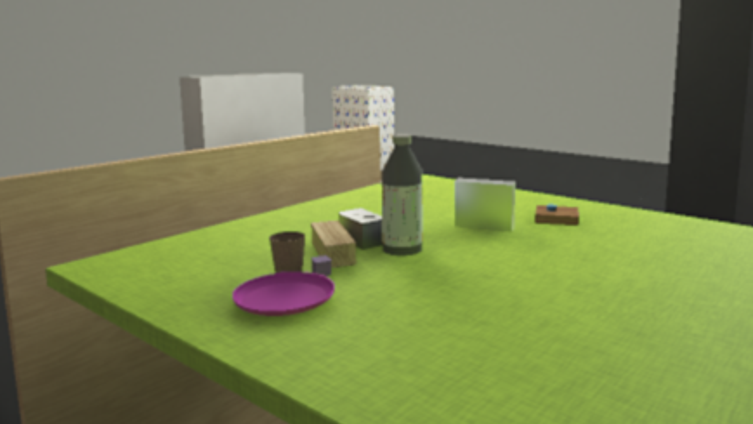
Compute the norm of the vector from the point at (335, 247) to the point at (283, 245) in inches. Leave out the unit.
3.3
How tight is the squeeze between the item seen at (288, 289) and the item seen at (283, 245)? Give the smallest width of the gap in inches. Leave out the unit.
0.5
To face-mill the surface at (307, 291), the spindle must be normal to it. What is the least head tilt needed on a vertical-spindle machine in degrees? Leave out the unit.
2
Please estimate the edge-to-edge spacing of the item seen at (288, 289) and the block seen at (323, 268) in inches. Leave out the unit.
0.7
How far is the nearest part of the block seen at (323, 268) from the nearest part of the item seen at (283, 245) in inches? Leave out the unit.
0.4
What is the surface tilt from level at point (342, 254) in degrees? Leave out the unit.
89
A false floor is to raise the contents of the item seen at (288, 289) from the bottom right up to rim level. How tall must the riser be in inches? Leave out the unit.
0.5
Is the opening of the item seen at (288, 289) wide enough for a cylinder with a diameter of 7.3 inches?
No
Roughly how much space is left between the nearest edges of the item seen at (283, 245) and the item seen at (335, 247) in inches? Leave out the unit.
1.2
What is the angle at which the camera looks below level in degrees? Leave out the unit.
15
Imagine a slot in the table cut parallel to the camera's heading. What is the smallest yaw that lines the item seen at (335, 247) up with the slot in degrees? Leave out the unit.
15
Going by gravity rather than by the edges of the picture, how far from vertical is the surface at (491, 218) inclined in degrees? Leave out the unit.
0
